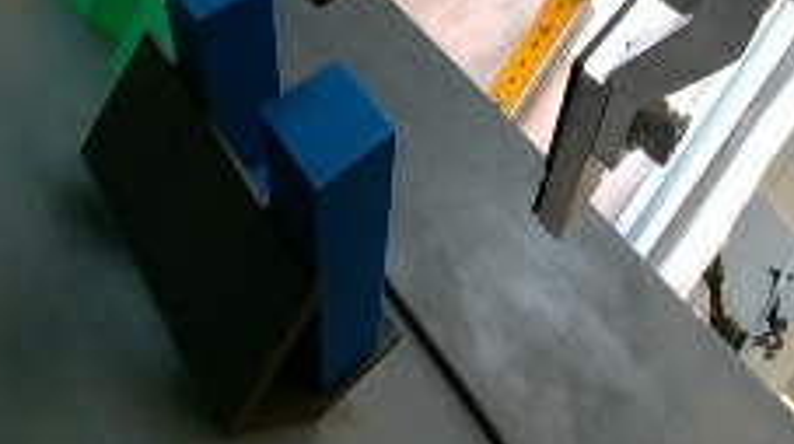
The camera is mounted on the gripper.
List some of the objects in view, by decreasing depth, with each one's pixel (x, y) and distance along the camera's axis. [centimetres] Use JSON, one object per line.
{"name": "black block holder", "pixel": [236, 298], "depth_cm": 18.3}
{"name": "blue block", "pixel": [330, 152], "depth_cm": 15.9}

